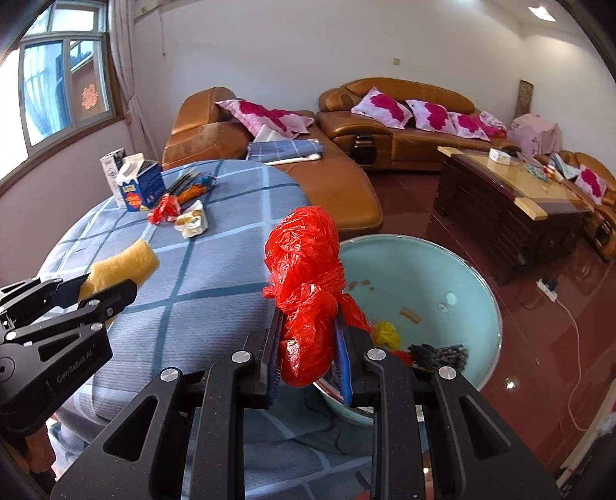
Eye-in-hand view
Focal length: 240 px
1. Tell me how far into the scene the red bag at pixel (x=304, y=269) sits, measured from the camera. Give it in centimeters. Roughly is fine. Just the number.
11
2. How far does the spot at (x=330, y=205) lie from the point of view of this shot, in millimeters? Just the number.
844
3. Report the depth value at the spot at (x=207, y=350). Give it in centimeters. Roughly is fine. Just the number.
17
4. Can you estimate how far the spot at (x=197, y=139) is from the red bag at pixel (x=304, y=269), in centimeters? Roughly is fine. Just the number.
124
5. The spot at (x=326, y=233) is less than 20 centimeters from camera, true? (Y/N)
Y
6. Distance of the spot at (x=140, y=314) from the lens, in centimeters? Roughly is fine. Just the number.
20
